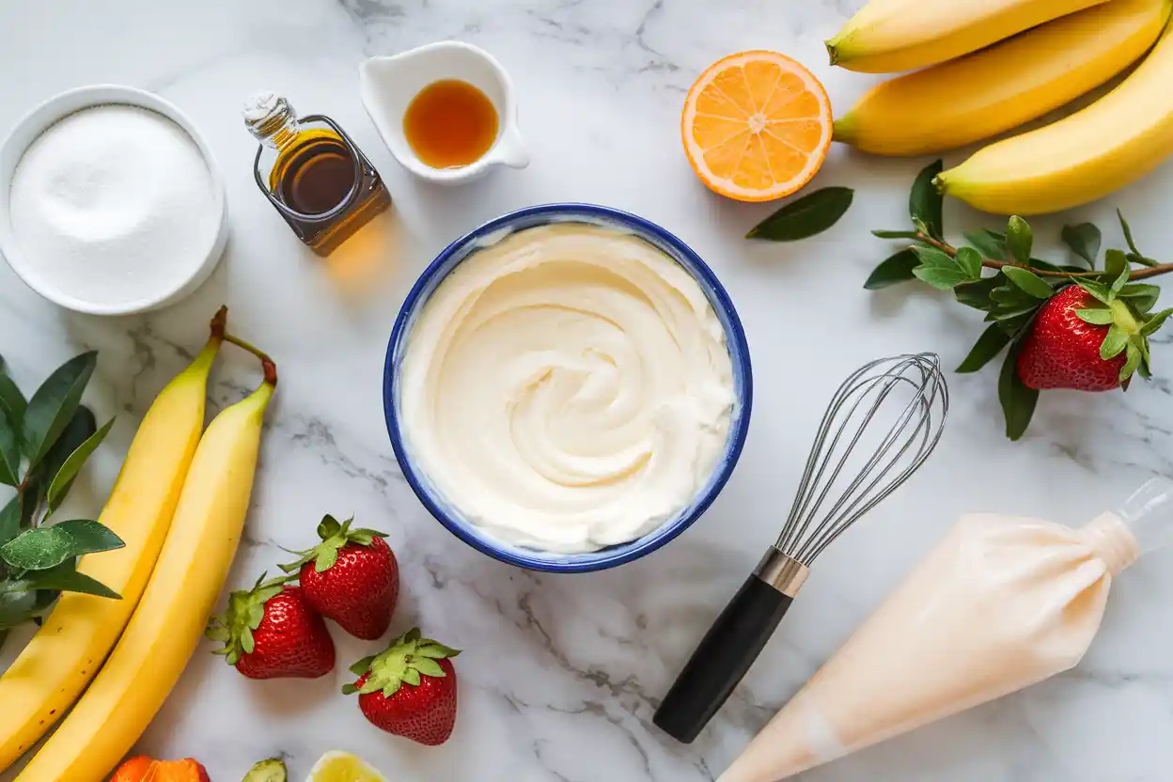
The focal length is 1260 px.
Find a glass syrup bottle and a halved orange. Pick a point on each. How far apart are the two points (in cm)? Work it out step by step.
Glass syrup bottle: pixel (312, 172), depth ≈ 60.6 cm
Halved orange: pixel (757, 126), depth ≈ 60.3 cm
Gap across the image ≈ 21.5 cm
Depth gap = 60.6 − 60.3 = 0.3 cm
Total distance = √(gap across the image² + depth gap²) = √(21.5² + 0.3²) = 21.5 cm
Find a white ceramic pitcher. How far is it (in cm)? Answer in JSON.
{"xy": [425, 71], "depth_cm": 59.5}
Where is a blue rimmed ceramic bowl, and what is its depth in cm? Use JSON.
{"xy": [495, 236], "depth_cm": 57.1}
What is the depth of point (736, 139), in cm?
60.5
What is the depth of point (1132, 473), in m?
0.62
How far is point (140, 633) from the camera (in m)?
0.60
